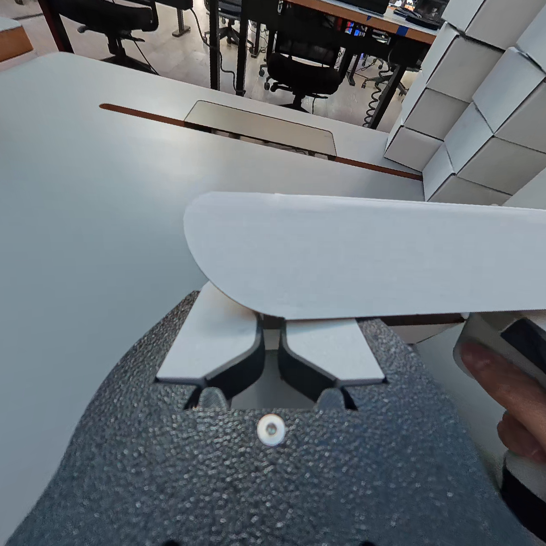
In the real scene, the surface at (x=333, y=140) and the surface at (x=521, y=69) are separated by 9.4 in, point to point.
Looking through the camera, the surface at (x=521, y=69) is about 9.6 in away.
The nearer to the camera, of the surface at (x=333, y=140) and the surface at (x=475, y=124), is the surface at (x=475, y=124).
